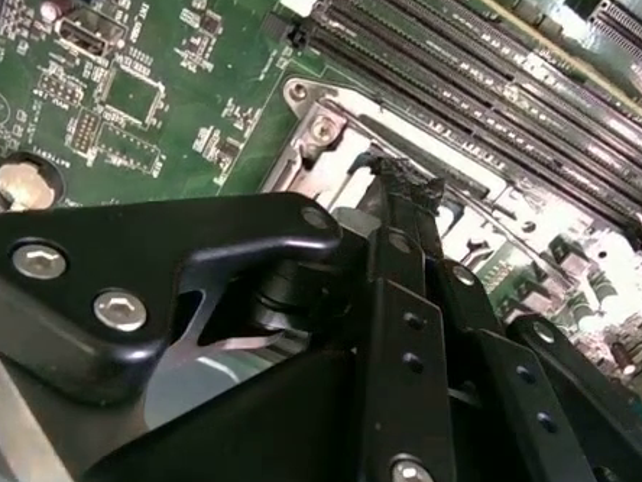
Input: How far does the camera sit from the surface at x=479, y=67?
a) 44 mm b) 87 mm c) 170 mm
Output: c
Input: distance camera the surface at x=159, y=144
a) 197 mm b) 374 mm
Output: a
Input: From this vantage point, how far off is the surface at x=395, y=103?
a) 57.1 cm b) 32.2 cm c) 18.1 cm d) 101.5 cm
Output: c
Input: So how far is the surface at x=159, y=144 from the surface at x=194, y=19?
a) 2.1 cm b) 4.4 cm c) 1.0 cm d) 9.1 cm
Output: b
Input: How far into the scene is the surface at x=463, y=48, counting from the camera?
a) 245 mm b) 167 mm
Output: b
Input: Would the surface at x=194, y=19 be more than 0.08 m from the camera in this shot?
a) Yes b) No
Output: a
